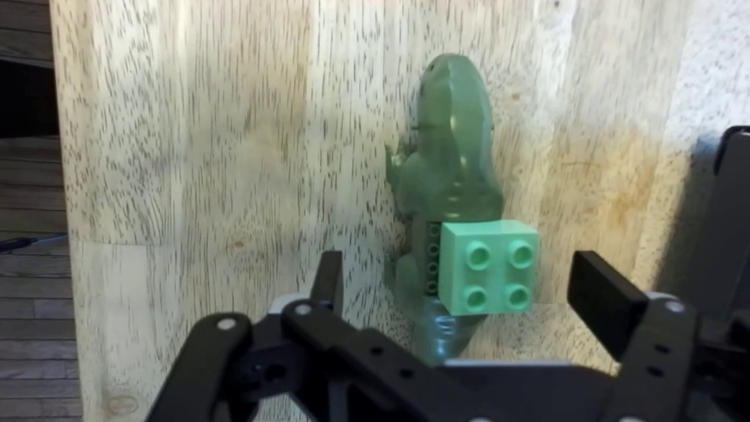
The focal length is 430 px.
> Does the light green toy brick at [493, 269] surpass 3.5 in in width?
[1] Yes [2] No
2
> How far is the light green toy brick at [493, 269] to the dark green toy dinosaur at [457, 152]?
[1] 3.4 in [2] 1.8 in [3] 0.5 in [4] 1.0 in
2
